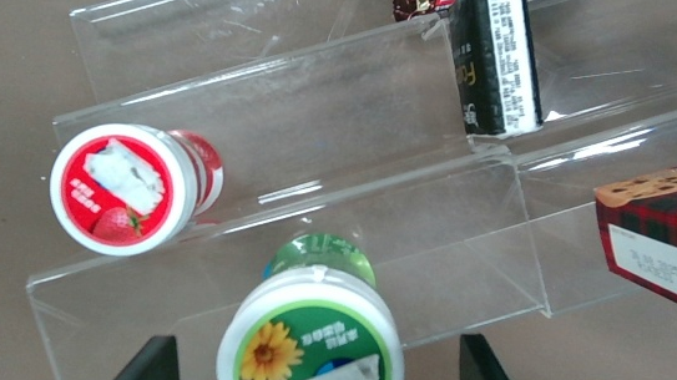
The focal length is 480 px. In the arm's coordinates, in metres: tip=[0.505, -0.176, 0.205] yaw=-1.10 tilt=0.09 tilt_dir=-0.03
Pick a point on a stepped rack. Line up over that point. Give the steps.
Stepped rack: at (322, 111)
Where the gripper would land: (321, 340)
Error right in the picture ≈ -0.003 m
Error up in the picture ≈ 0.091 m
Picture right, in the arm's axes = (cos(yaw), sin(yaw)) = (cos(-1.10), sin(-1.10)) = (0.454, -0.891)
Picture up, in the arm's axes = (-sin(yaw), cos(yaw)) = (0.891, 0.454)
Move = error right · picture right + error up · picture up = -0.003 · (0.454, -0.891) + 0.091 · (0.891, 0.454) = (0.080, 0.044) m
Goal = tip + move = (0.505, -0.176) + (0.080, 0.044) = (0.585, -0.132) m
Distance to move = √(0.080² + 0.044²) = 0.091 m
Lined up already (within 0.02 m)? 0.091 ≥ 0.02, so no
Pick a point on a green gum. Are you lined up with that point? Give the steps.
Green gum: at (311, 363)
Where the gripper would land: (321, 340)
Error right in the picture ≈ -0.003 m
Error up in the picture ≈ 0.001 m
Picture right, in the arm's axes = (cos(yaw), sin(yaw)) = (cos(-1.10), sin(-1.10)) = (0.454, -0.891)
Picture up, in the arm's axes = (-sin(yaw), cos(yaw)) = (0.891, 0.454)
Move = error right · picture right + error up · picture up = -0.003 · (0.454, -0.891) + 0.001 · (0.891, 0.454) = (0.000, 0.003) m
Goal = tip + move = (0.505, -0.176) + (0.000, 0.003) = (0.505, -0.173) m
Distance to move = √(0.000² + 0.003²) = 0.003 m
Lined up (within 0.02 m)? 0.003 < 0.02, so yes
